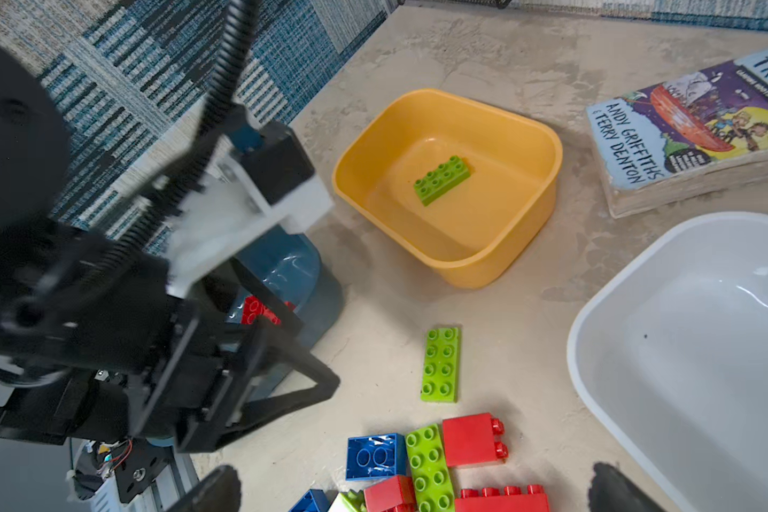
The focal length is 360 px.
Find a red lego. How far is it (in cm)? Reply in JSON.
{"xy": [490, 511], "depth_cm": 25.3}
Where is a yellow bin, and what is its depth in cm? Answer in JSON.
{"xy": [480, 224], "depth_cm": 40.0}
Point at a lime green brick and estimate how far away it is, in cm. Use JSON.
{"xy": [433, 487], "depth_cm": 29.3}
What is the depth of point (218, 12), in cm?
59.4
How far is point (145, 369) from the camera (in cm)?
17.4
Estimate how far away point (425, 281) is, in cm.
39.8
